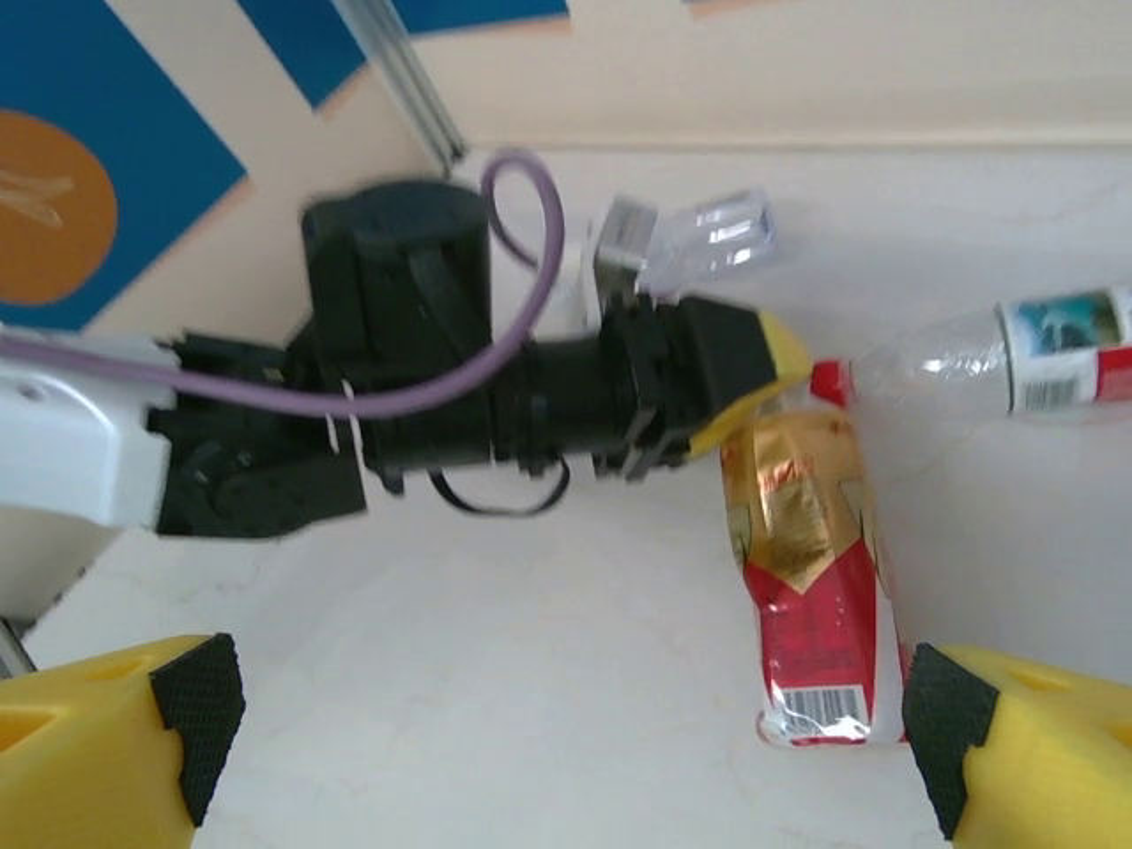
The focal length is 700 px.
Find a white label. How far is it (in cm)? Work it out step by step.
Position in the image: (1055, 335)
Endpoints: (1064, 296), (1078, 403)
Apparent span = √((1078 - 1064)² + (403 - 296)²) = 108 px
Actual span ≈ 5.5 cm
Distance from the camera = focal length × actual span / apparent span = 700 × 5.5 / 108 = 35.6 cm
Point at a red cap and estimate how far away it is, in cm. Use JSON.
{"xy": [832, 384], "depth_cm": 40.4}
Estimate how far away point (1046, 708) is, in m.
0.072
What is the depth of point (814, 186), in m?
0.571
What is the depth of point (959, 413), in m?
0.402
